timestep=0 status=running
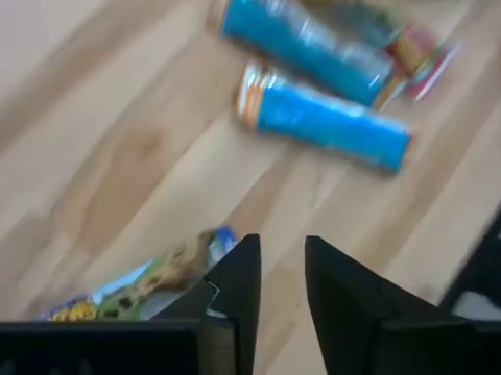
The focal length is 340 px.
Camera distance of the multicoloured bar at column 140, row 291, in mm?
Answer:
~192 mm.
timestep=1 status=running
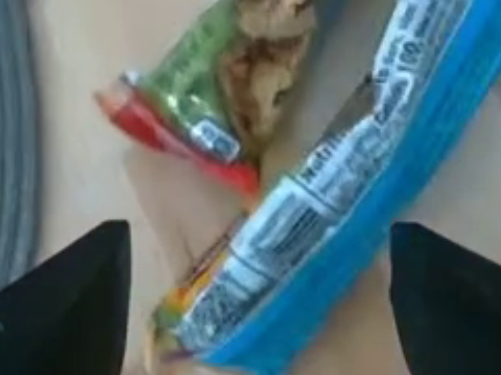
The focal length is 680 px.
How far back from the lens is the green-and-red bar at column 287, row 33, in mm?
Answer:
~141 mm.
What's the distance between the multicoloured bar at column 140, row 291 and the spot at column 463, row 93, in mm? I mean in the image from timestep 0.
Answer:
~281 mm.
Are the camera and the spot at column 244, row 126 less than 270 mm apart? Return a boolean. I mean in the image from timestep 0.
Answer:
True
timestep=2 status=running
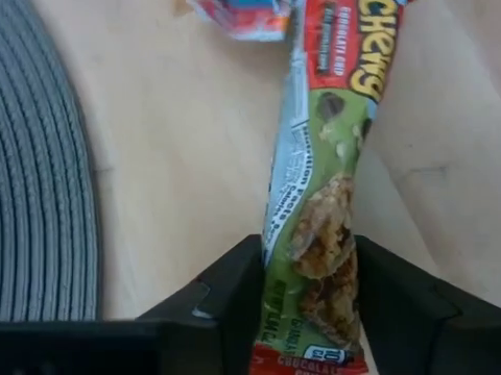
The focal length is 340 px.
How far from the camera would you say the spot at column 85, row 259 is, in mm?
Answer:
~121 mm.
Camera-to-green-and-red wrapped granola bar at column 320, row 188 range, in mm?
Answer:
~80 mm.
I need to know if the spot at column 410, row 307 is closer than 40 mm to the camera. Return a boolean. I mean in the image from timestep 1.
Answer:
False
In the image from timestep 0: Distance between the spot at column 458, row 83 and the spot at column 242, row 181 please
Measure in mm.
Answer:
~196 mm.
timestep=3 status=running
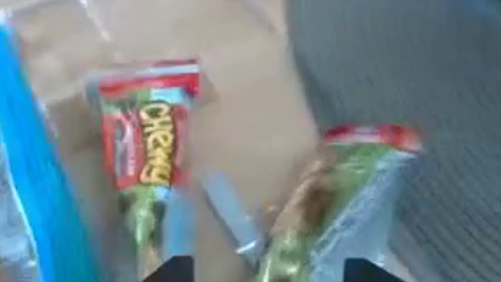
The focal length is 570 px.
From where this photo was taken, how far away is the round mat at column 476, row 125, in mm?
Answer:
~251 mm.
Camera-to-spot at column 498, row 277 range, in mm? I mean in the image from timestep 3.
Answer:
~222 mm.
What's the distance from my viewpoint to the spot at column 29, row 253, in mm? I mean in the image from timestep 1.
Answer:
~170 mm.
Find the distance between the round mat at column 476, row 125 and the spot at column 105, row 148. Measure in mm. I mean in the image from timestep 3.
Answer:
~158 mm.
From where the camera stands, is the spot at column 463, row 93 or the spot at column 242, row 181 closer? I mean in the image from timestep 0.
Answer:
The spot at column 242, row 181.
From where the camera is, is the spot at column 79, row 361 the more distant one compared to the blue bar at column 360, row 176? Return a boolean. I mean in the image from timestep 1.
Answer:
False
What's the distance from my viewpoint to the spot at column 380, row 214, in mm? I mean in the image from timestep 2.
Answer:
~108 mm.
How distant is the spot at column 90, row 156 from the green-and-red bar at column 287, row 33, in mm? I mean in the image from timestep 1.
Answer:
~62 mm.
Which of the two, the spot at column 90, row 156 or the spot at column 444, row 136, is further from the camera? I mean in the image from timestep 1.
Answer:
The spot at column 90, row 156.
